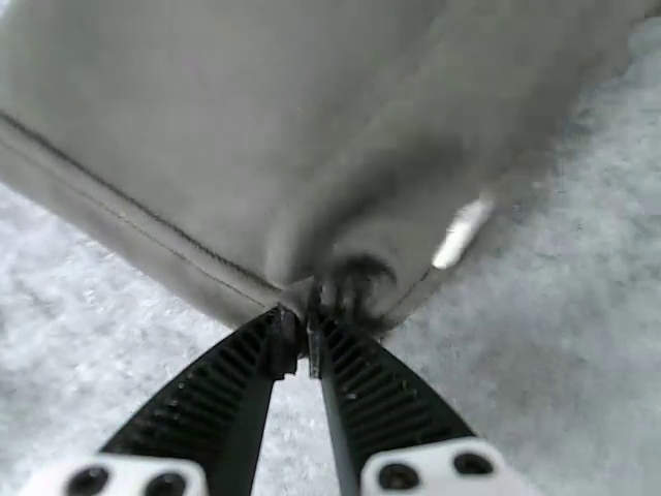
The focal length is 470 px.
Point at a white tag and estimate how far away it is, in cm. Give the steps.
Position in the image: (462, 230)
Opposite edges: (435, 267), (488, 192)
Size in the image = sqrt((488 - 435)**2 + (267 - 192)**2) = 92 px
Physical size ~ 2.9 cm
Distance from the camera = focal length * physical size / size in the image = 470 * 2.9 / 92 = 14.8 cm
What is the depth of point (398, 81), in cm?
14.4
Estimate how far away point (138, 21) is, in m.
0.14
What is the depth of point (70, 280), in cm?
16.9
